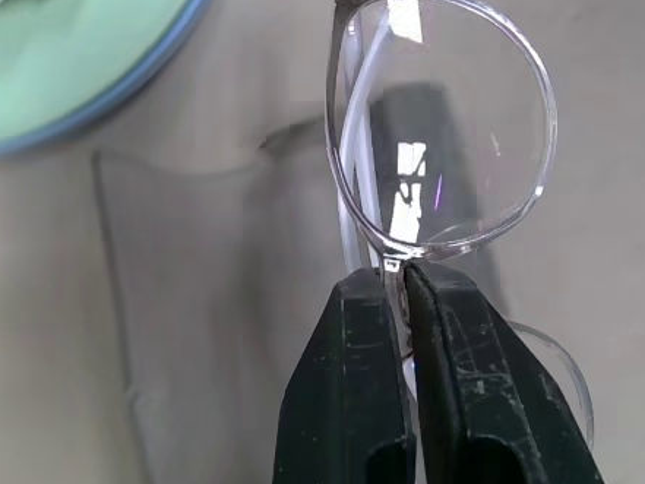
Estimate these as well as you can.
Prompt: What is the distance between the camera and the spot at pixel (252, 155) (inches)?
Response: 7.5

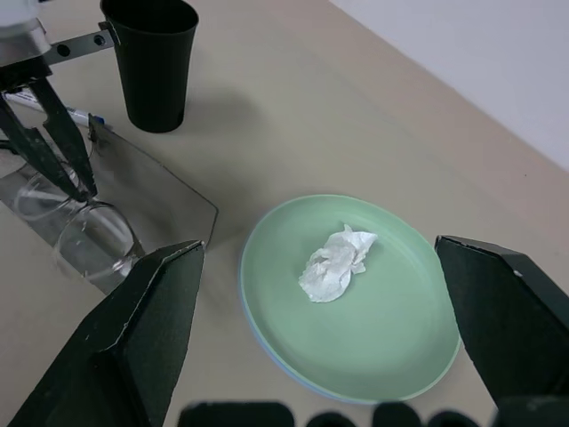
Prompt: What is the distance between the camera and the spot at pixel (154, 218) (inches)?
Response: 11.9

